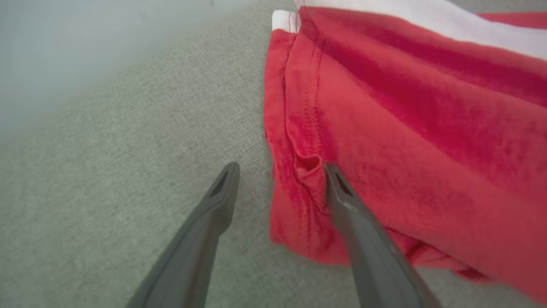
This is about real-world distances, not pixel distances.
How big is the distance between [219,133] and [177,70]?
0.055 metres

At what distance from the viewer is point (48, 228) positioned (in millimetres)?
91

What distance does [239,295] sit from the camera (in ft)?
0.280

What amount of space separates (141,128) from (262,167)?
2.73 inches

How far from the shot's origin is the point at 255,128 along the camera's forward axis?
0.372ft

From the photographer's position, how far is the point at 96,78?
127mm

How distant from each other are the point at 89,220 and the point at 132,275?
3.4 centimetres

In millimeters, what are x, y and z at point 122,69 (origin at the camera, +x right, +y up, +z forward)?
(-99, 61, 130)

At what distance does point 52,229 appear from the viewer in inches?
3.58

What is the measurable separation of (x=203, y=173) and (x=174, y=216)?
0.078ft

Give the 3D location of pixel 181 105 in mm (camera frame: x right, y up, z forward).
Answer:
(-53, 33, 117)

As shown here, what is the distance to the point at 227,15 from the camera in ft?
0.487

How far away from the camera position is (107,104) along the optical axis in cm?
11.8

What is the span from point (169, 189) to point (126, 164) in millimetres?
27

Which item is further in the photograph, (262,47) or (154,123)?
(262,47)

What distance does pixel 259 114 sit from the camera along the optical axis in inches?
4.61

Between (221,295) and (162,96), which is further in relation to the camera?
(162,96)

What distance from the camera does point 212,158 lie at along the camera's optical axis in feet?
0.345

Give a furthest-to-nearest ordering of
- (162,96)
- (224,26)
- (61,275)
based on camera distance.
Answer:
(224,26) → (162,96) → (61,275)

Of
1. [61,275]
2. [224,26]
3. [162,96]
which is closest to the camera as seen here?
[61,275]

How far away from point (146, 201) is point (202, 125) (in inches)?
1.84

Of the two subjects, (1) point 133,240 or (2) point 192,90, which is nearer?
(1) point 133,240

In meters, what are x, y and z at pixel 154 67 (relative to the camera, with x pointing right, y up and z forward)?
(-0.077, 0.061, 0.129)
